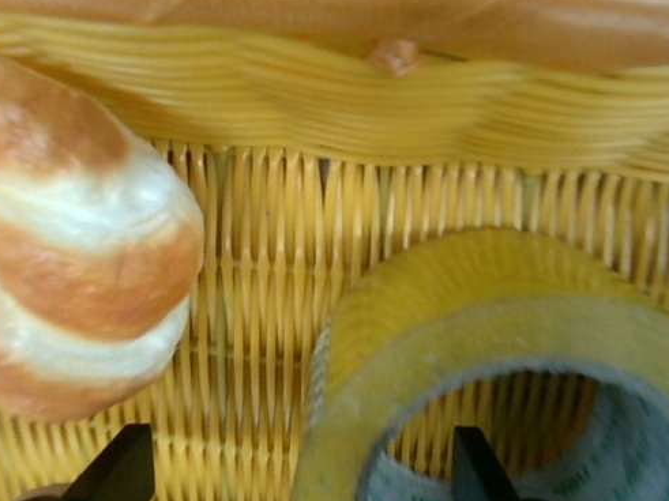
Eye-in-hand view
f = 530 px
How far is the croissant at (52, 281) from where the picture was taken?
4.2 inches
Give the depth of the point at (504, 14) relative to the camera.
3.3 inches
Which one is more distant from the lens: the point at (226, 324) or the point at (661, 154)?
The point at (226, 324)
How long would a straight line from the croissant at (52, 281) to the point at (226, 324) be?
2.6 inches
